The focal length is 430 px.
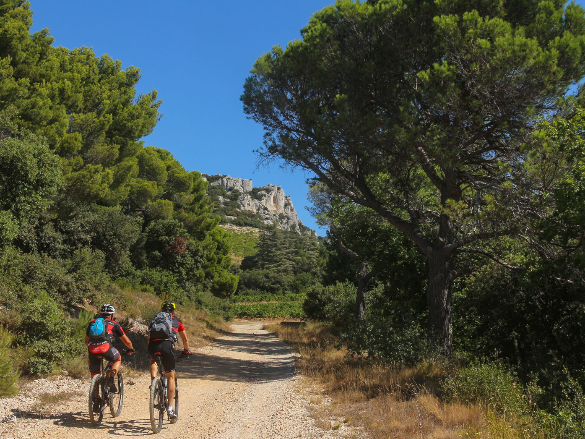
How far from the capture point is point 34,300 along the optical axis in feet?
33.8

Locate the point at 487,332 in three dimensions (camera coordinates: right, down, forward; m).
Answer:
(5.24, 3.05, 11.94)

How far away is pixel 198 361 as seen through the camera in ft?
44.2

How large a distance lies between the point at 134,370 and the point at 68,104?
11591 millimetres

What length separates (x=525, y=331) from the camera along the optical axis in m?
11.0

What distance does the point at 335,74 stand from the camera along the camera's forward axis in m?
11.2

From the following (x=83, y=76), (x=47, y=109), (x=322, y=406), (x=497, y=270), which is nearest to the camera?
(x=322, y=406)

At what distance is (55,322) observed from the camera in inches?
346

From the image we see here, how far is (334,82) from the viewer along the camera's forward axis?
1128 cm

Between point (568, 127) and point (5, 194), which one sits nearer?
point (568, 127)

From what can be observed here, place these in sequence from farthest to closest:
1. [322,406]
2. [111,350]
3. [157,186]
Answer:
[157,186], [322,406], [111,350]

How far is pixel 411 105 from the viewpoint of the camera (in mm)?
9819

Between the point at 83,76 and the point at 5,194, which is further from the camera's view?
the point at 83,76

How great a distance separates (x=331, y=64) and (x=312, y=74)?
2.45 feet

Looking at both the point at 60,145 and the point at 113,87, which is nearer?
the point at 60,145

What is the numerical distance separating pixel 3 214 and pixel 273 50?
8.49 meters

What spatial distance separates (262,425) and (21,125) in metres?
12.4

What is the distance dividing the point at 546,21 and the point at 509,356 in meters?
7.87

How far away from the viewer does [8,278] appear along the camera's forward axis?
1179 cm

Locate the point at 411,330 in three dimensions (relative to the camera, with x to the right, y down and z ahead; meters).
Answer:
(2.70, 2.53, 10.02)

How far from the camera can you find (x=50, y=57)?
16301 mm

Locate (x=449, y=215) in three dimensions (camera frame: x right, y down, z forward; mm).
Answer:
(3303, -92, 9284)

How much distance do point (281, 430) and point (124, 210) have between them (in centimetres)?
2453
